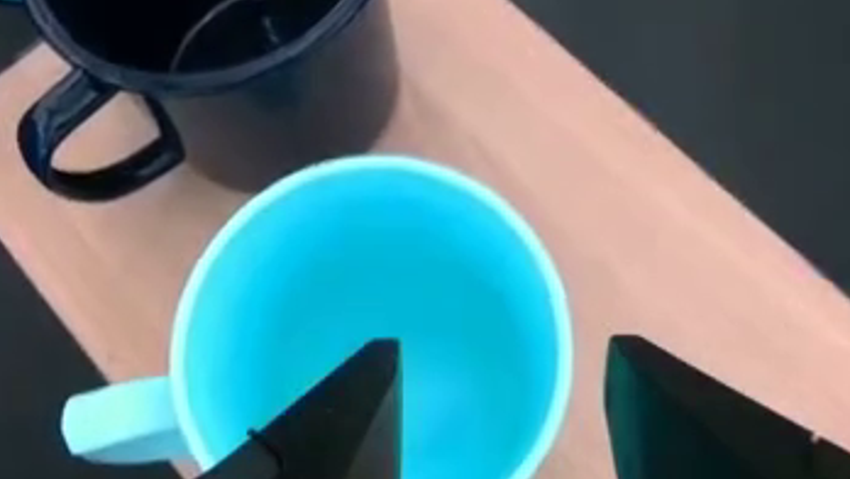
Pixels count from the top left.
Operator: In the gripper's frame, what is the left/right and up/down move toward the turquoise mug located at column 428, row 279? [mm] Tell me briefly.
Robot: Move 10 mm to the left and 34 mm down.
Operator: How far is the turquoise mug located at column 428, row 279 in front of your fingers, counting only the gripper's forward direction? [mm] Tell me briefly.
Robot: 107 mm.
